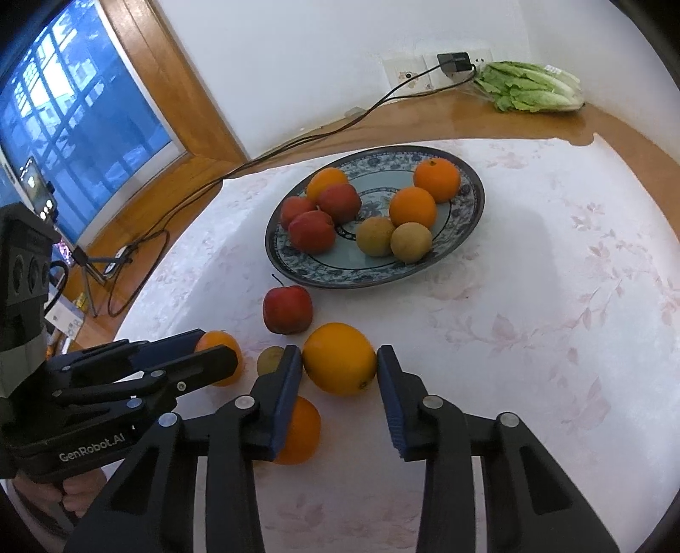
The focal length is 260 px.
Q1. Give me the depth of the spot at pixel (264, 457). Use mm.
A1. Roughly 63 mm

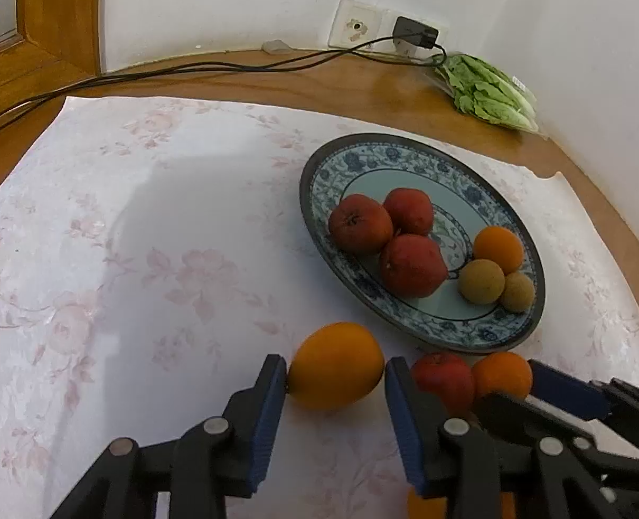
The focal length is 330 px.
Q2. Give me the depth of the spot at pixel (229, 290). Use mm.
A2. Roughly 145 mm

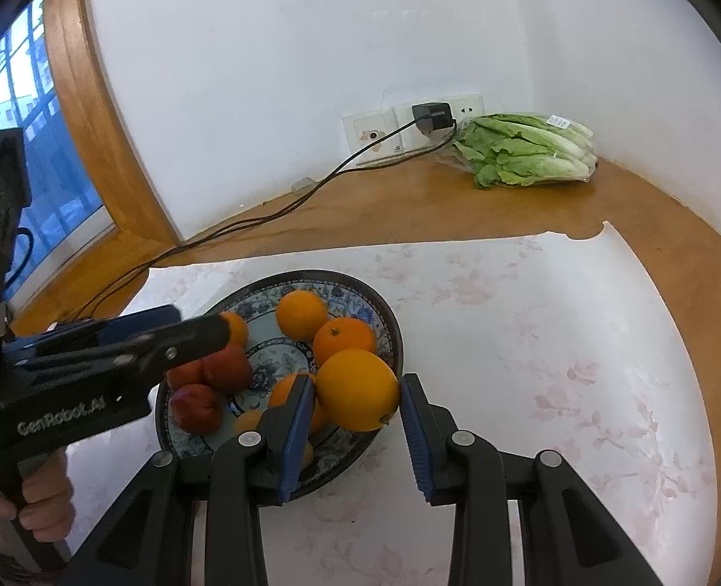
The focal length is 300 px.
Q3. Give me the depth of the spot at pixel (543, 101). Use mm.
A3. Roughly 437 mm

